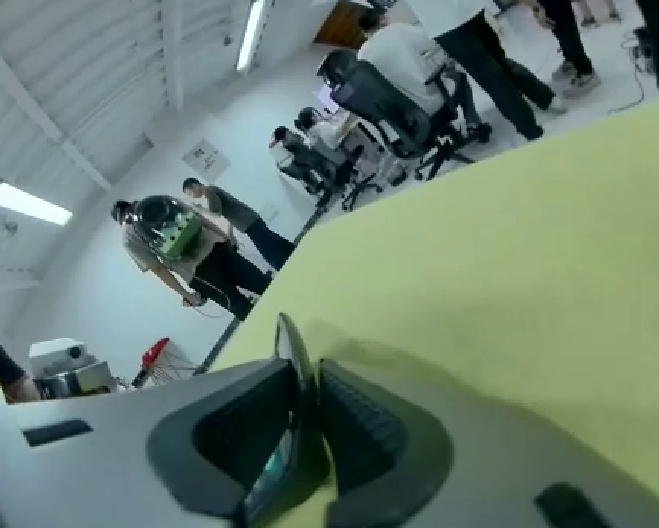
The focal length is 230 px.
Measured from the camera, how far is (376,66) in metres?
1.148

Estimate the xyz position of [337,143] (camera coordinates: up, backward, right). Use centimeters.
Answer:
(124.6, -223.1, 10.0)

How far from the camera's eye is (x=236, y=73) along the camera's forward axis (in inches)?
121.44

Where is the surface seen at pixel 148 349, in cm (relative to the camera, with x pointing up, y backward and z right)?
(-123.9, -256.4, -250.0)

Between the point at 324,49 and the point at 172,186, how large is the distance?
14.251ft

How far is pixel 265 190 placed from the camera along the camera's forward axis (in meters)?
3.354

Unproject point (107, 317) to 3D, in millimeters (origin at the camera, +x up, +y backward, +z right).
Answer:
(-782, -2302, -3022)

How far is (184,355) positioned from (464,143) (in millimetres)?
4018

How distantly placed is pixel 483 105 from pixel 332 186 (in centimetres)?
173.7

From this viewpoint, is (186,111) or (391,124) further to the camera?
(186,111)

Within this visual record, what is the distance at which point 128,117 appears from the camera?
1.963m

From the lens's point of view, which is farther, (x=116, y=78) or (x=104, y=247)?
(x=104, y=247)

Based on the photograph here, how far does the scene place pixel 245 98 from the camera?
124.98 inches

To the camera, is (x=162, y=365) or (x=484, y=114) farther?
(x=162, y=365)

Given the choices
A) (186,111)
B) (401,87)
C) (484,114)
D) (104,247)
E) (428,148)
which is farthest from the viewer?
(186,111)

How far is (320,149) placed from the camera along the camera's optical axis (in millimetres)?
2219

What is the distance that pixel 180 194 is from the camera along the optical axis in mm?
2775

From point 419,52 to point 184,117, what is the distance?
3344 millimetres

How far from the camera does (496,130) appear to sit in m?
1.421

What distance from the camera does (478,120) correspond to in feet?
4.628

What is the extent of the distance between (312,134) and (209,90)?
7.868 ft

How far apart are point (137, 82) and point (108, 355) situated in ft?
11.819

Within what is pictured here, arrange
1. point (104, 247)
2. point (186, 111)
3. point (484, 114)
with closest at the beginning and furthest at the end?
point (484, 114) → point (104, 247) → point (186, 111)
